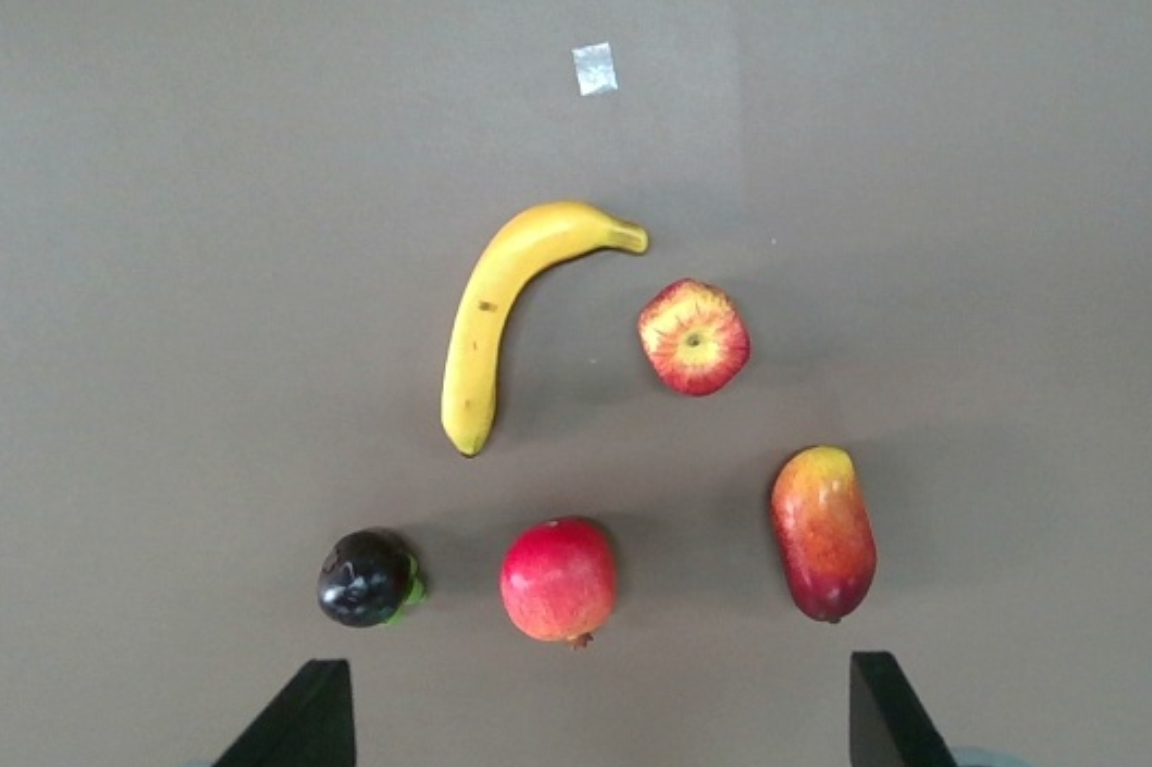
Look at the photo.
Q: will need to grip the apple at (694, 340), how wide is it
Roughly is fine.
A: Probably around 6 cm.
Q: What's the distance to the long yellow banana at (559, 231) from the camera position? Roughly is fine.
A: The long yellow banana at (559, 231) sits about 53 cm away.
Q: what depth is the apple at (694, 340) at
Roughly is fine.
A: 51 cm, roughly.
